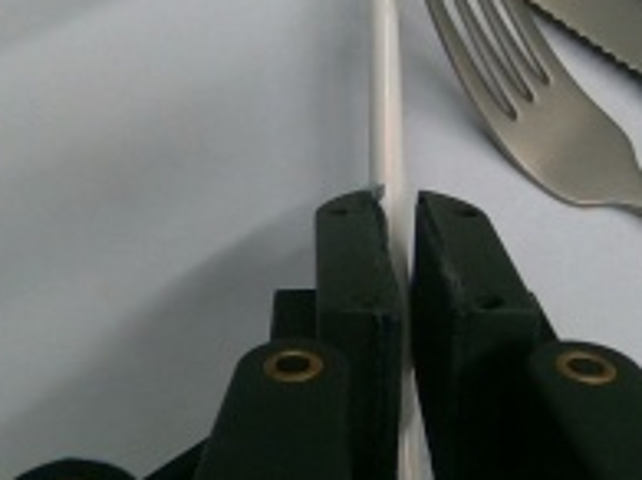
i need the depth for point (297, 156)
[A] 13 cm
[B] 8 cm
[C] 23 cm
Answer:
[A]
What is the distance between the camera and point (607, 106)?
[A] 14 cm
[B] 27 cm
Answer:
[A]
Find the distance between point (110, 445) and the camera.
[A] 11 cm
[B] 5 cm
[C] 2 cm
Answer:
[A]
